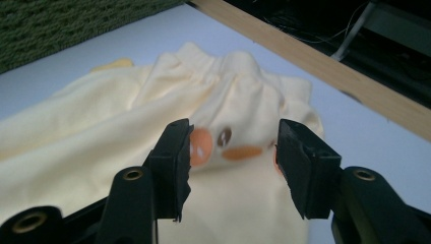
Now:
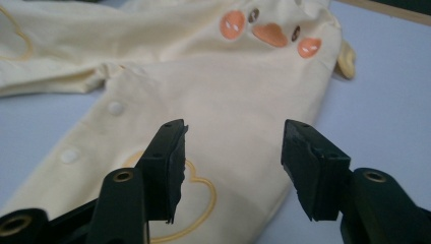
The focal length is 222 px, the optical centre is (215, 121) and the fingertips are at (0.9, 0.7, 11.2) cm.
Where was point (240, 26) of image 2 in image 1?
[207, 153]
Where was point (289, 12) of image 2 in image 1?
[267, 127]
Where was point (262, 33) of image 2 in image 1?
[234, 154]
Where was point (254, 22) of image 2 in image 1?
[224, 147]
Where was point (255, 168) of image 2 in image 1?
out of view
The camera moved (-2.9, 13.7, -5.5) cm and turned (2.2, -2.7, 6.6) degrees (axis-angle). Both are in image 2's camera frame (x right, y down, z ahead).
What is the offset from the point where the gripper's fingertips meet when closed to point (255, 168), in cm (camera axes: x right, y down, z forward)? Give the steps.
In image 1: out of view, so can't triangulate
Depth ≈ 15.0 cm
Right of the camera = (x - centre x) × depth / focal length = (255 - 215) × 15.0 / 222 = 2.7 cm
Down from the camera = (y - centre y) × depth / focal length = (168 - 121) × 15.0 / 222 = 3.2 cm
From the fingertips = (right, down, depth) - fingertips = (2.7, 3.2, 15.0) - (0.9, 0.7, 11.2) = (1.8, 2.5, 3.8) cm
Between the fingers? no
